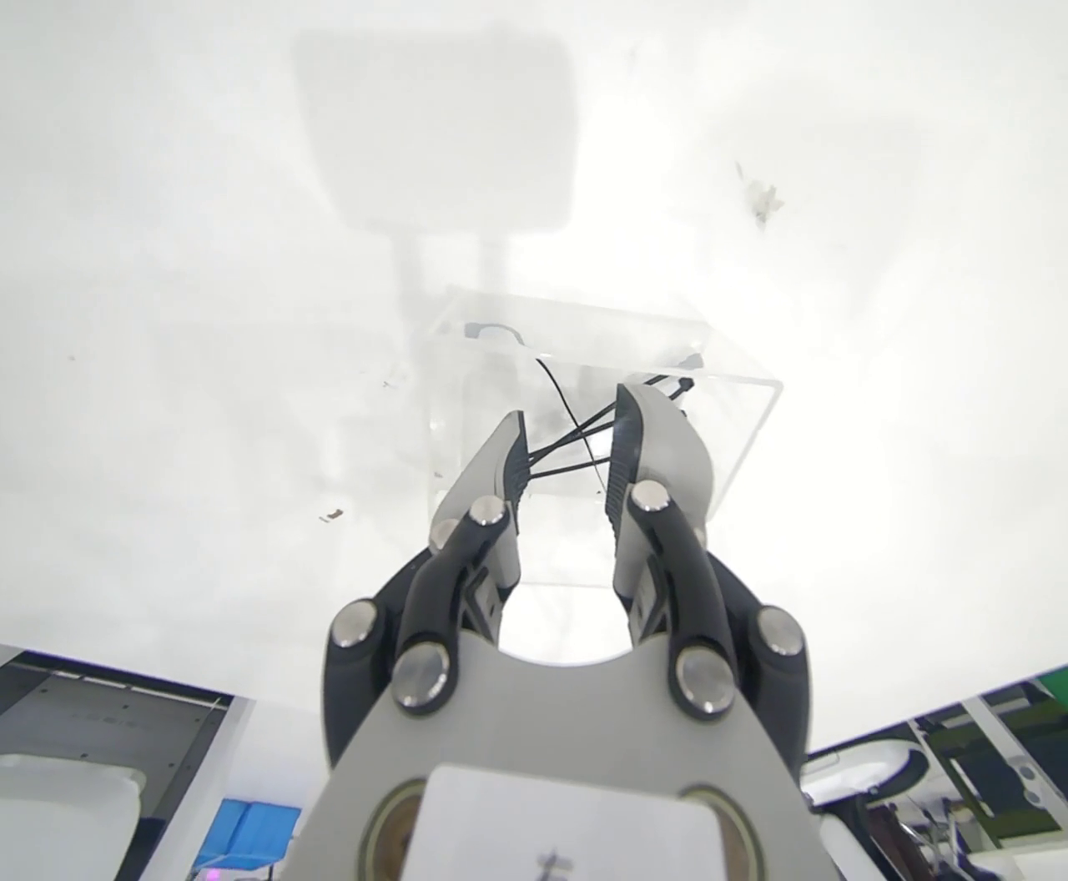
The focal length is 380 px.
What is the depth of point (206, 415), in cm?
13.7
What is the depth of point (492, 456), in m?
0.10
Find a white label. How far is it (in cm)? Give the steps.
Location: (484, 824)
Edge pixels: (416, 823), (717, 823)
Apparent size = 717 - 416 = 301 px
Real size ≈ 3.4 cm
Depth = focal length * real size / apparent size = 380 * 3.4 / 301 = 4.3 cm
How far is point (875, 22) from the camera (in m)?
0.09
